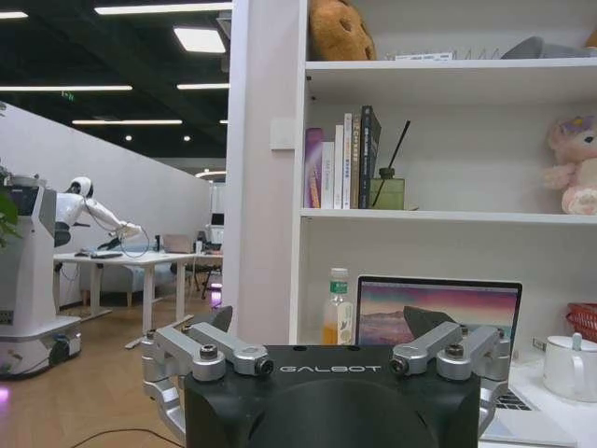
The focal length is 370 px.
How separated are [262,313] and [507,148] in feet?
2.832

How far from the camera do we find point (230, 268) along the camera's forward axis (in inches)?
44.39

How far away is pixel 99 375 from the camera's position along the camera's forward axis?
2.505m

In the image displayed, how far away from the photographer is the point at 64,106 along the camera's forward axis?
21.948 feet

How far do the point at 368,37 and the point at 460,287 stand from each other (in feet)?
2.159

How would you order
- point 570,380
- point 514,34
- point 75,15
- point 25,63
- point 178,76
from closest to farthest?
point 570,380
point 514,34
point 75,15
point 178,76
point 25,63

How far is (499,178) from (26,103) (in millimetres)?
8541

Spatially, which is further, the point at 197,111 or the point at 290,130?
the point at 197,111

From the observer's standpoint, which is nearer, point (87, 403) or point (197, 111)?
point (87, 403)

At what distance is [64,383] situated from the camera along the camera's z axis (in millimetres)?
2373

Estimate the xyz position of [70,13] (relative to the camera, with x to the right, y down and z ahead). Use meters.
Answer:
(-2.653, -2.495, 4.231)

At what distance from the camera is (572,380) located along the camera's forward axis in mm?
657

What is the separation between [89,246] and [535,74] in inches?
187.14

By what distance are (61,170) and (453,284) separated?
4.661 m

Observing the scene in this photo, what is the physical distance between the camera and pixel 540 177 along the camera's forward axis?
1.025 m

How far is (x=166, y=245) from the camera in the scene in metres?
4.716

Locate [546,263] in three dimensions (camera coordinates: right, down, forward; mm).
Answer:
(693, 99, 1019)

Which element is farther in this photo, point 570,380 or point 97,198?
point 97,198

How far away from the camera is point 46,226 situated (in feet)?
8.280

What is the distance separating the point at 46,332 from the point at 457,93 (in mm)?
2829

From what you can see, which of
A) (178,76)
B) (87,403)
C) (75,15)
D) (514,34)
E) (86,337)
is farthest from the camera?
(178,76)

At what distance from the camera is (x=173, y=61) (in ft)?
19.518

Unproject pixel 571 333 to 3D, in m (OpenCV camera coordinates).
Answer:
(0.756, 0.292, 1.008)
